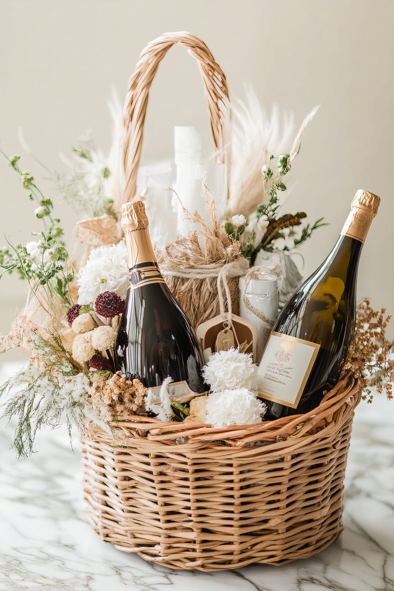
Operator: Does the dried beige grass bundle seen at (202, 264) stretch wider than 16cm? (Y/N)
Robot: N
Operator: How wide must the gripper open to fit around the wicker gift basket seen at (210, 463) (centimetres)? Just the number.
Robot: 26.7
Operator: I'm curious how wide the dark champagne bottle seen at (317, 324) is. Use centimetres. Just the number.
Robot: 7.9
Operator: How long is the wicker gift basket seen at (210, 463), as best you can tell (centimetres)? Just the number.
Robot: 52.5
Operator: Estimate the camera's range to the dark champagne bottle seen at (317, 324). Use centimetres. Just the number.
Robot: 81.9
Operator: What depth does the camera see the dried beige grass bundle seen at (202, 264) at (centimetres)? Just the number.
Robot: 86.9
